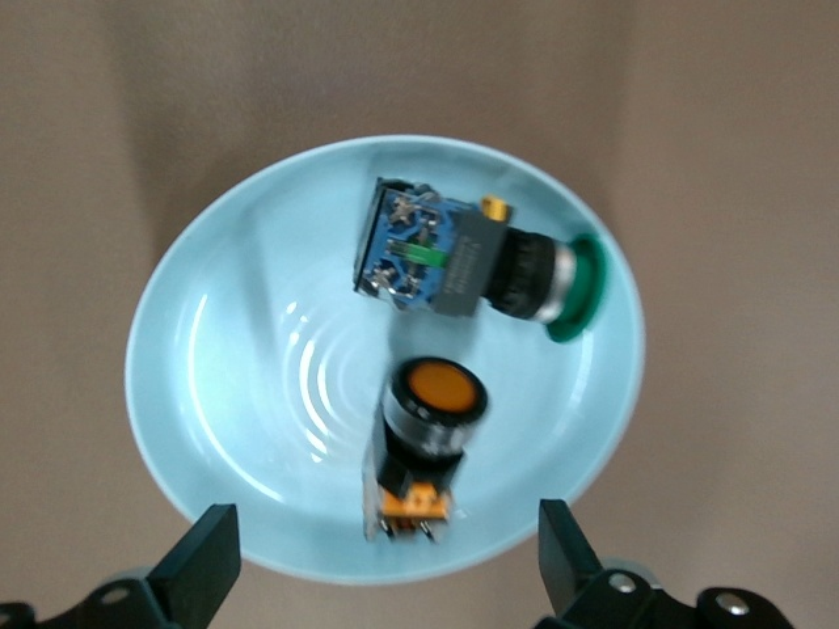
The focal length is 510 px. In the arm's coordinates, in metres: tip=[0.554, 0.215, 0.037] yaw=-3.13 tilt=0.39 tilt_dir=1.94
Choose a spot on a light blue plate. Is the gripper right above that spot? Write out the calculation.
Light blue plate: pixel (257, 361)
Where the gripper would land: (387, 475)
Gap right in the picture ~ -0.044 m
Gap up in the picture ~ 0.033 m
Picture right, in the arm's axes = (cos(yaw), sin(yaw)) = (cos(-3.13), sin(-3.13)) = (-1.000, -0.012)
Picture up, in the arm's axes = (-sin(yaw), cos(yaw)) = (0.012, -1.000)
Move = gap right * picture right + gap up * picture up = -0.044 * (-1.000, -0.012) + 0.033 * (0.012, -1.000) = (0.044, -0.032) m
New position = tip + move = (0.554, 0.215) + (0.044, -0.032) = (0.598, 0.183) m
Distance to move = sqrt(0.044**2 + (-0.032)**2) = 0.054 m
Lined up (within 0.02 m)? 0.054 >= 0.02, so no
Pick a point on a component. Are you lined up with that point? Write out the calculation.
Component: pixel (433, 405)
Where the gripper would land: (387, 475)
Gap right in the picture ~ 0.016 m
Gap up in the picture ~ 0.028 m
Picture right, in the arm's axes = (cos(yaw), sin(yaw)) = (cos(-3.13), sin(-3.13)) = (-1.000, -0.012)
Picture up, in the arm's axes = (-sin(yaw), cos(yaw)) = (0.012, -1.000)
Move = gap right * picture right + gap up * picture up = 0.016 * (-1.000, -0.012) + 0.028 * (0.012, -1.000) = (-0.016, -0.028) m
New position = tip + move = (0.554, 0.215) + (-0.016, -0.028) = (0.538, 0.187) m
Distance to move = sqrt((-0.016)**2 + (-0.028)**2) = 0.032 m
Lined up (within 0.02 m)? 0.032 >= 0.02, so no
